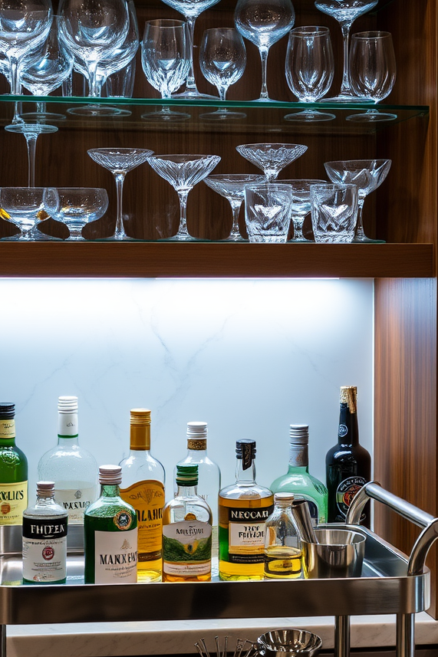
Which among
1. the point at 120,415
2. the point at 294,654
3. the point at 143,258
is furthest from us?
the point at 120,415

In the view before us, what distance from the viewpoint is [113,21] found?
178cm

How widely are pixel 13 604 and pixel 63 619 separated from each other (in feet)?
0.26

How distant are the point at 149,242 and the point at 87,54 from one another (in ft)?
1.19

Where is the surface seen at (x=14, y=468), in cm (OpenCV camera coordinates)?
(-40, 27, 194)

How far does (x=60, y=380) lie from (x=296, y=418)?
20.7 inches

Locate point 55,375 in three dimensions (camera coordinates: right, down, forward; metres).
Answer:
(-0.35, 0.10, 2.10)

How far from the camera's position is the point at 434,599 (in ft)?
6.10

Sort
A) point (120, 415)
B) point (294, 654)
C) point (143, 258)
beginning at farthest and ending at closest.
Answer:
1. point (120, 415)
2. point (143, 258)
3. point (294, 654)

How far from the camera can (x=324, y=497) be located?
6.62 feet

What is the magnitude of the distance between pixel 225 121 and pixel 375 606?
1.01 meters

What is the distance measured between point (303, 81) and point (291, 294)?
0.49m

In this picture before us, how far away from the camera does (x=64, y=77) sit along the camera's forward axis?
1.87m

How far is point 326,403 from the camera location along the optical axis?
7.28 feet

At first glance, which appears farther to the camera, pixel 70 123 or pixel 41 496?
pixel 70 123

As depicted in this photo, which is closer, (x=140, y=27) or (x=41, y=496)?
(x=41, y=496)

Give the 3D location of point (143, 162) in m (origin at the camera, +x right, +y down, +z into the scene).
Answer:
(-0.15, -0.34, 2.04)

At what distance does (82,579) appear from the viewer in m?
1.66

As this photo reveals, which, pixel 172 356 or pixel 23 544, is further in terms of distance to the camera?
pixel 172 356

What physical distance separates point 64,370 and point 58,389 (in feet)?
0.14

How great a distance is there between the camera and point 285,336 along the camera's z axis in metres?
2.20

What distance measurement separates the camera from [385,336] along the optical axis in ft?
7.04

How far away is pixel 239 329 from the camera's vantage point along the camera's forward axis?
85.5 inches
